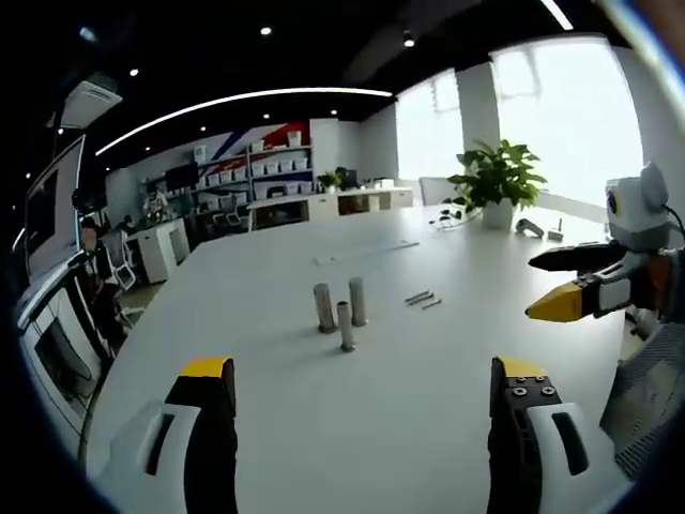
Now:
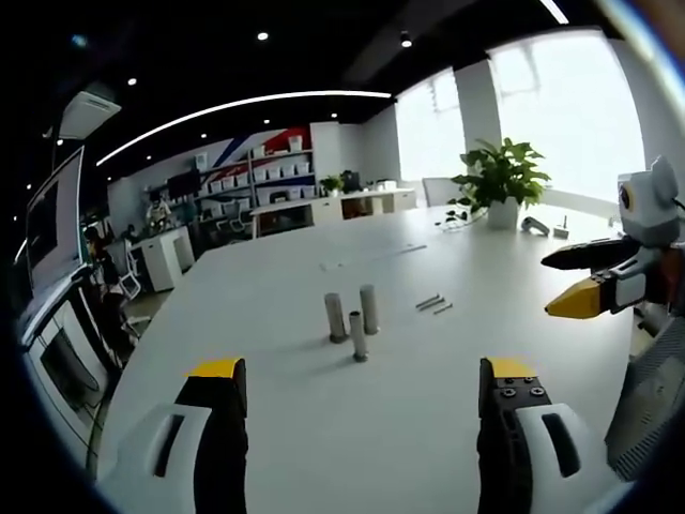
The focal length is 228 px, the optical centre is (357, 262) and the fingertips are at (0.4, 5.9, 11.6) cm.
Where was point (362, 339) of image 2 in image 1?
[349, 330]
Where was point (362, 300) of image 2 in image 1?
[351, 292]
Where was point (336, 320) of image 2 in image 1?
[325, 312]
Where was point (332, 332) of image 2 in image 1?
[321, 323]
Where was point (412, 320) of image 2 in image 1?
[401, 314]
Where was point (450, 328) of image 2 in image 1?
[440, 323]
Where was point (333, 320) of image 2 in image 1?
[322, 312]
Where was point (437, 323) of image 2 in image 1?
[427, 318]
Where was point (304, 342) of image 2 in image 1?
[294, 331]
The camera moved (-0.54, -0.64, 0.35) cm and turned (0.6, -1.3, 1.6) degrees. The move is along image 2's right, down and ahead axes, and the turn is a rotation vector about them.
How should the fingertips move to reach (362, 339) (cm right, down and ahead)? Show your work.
In image 1: (349, 330)
Lens distortion: small
Without the rotation = (349, 330) rotated by (-0.6, 1.3, -1.6) degrees = (356, 333)
Disparity in x = 356 - 362 = -6 px, too small to triangulate
Estimated depth ≈ 24.3 cm
Right of the camera ≈ 0.6 cm
Down from the camera ≈ 8.6 cm
Offset = (right, down, depth) - fingertips = (0.6, 8.6, 24.3) - (0.4, 5.9, 11.6) = (0.2, 2.7, 12.7) cm
Is that point where the fingertips would close? no
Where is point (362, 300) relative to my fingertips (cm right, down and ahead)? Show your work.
In image 1: (351, 292)
Lens distortion: small
Without the rotation = (351, 292) rotated by (-0.6, 1.3, -1.6) degrees = (357, 295)
Disparity in x = 357 - 362 = -5 px, too small to triangulate
Estimated depth ≈ 28.4 cm
Right of the camera = (x - centre x) * depth / focal length = (362 - 357) * 28.4 / 228 = 0.6 cm
Down from the camera = (y - centre y) * depth / focal length = (300 - 262) * 28.4 / 228 = 4.7 cm
Offset = (right, down, depth) - fingertips = (0.6, 4.7, 28.4) - (0.4, 5.9, 11.6) = (0.2, -1.2, 16.8) cm
Is that point where the fingertips would close? no
